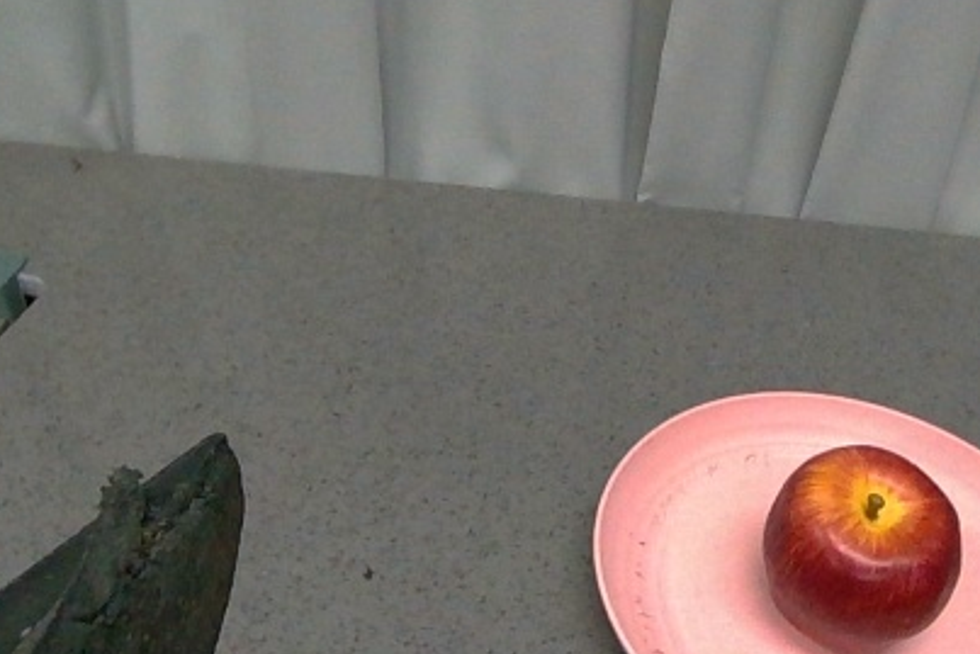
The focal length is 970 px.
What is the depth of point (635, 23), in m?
0.69
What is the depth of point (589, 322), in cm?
62.0
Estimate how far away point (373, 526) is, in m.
0.47
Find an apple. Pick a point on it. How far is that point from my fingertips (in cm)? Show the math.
Where the fingertips would meet: at (646, 470), depth ≈ 10.2 cm
Apple: at (859, 540), depth ≈ 38.1 cm
Forward = object depth − fingertip depth = 38.1 − 10.2 = 27.9 cm
Right of the fingertips ≈ 11.2 cm
Down from the fingertips ≈ 7.9 cm
Straight-line distance = √(forward² + right² + down²) = √(27.9² + 11.2² + 7.9²) = 31.1 cm
